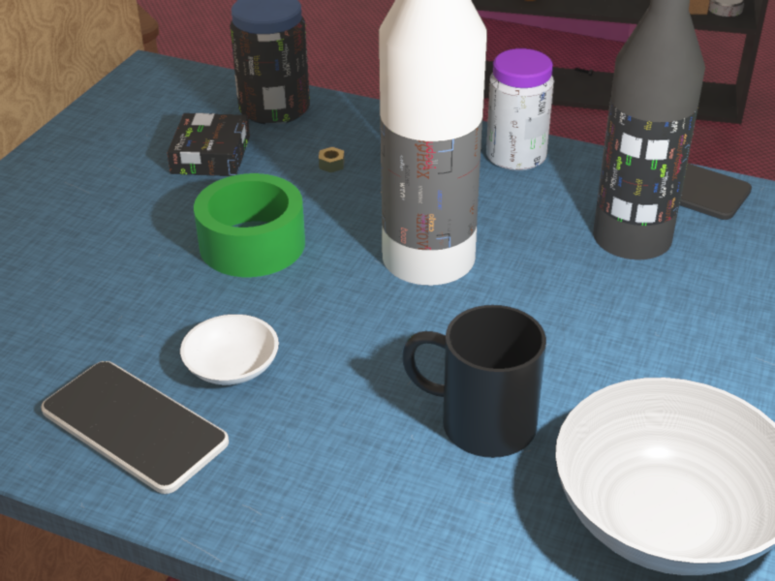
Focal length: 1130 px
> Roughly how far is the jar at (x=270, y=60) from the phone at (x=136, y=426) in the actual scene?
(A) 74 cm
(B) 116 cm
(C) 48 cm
C
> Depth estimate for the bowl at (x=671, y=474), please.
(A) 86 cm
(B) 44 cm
A
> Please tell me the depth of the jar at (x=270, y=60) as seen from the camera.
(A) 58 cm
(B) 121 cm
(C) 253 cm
B
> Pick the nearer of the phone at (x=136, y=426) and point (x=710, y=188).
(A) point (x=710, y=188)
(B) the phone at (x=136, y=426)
B
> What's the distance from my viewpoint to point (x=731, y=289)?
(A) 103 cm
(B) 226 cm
A
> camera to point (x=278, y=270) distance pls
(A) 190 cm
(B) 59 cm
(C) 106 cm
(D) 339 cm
C
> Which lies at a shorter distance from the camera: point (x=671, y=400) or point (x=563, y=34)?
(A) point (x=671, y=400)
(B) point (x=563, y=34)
A
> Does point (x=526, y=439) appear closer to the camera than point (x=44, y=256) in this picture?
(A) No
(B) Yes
B
